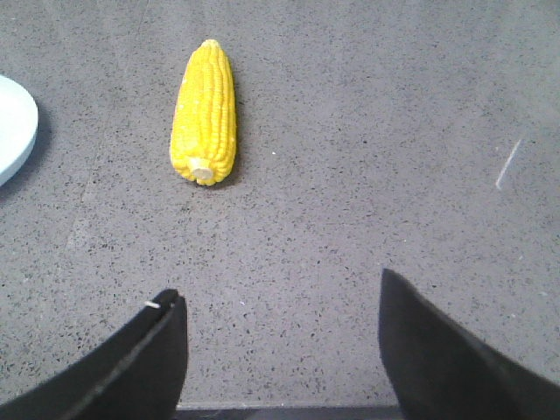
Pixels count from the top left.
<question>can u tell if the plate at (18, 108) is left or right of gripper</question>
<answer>left</answer>
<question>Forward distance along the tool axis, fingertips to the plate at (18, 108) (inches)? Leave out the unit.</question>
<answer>11.9</answer>
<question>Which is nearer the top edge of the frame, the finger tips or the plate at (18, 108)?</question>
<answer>the plate at (18, 108)</answer>
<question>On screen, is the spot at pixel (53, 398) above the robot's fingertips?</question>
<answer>no</answer>
